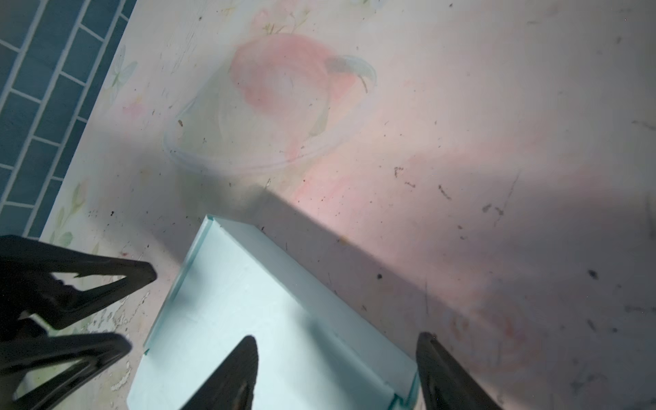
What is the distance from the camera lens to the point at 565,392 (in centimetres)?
9.8

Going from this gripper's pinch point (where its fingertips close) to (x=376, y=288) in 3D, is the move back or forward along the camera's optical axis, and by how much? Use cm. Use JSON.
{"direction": "forward", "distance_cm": 4.7}

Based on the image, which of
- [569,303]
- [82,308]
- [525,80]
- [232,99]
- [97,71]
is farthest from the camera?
[97,71]

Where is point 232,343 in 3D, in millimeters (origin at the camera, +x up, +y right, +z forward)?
(-68, -57, 130)

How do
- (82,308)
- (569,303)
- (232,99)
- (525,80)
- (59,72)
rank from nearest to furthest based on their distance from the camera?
(569,303) → (525,80) → (82,308) → (232,99) → (59,72)

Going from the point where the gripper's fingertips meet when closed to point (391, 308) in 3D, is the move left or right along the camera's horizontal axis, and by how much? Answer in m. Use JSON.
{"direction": "right", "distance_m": 0.035}

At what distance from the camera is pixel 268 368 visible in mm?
117

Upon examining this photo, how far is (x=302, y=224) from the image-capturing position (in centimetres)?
17.5

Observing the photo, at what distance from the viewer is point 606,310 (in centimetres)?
9.8

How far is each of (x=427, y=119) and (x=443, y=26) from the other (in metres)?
0.063

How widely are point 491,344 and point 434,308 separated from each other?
1.11 inches

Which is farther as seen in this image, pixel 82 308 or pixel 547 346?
pixel 82 308

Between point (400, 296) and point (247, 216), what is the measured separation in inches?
5.48

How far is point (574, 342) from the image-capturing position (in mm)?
100

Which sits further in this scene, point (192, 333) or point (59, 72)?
point (59, 72)

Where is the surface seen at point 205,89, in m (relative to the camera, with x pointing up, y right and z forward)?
(0.139, -0.151, 0.274)

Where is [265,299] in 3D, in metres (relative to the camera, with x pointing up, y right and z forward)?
(-0.043, -0.037, 0.125)

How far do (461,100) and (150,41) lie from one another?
1.596ft

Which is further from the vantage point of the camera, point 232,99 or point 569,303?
point 232,99

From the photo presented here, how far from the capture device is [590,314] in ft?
0.326

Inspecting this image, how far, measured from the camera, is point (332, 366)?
0.339 feet

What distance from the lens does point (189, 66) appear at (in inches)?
11.94

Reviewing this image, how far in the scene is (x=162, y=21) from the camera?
371 mm

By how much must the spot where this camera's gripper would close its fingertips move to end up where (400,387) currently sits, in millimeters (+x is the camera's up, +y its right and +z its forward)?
(-17, 29, 2)

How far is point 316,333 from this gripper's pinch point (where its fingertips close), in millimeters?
17

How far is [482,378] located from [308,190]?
0.145 meters

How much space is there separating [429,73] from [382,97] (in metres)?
0.033
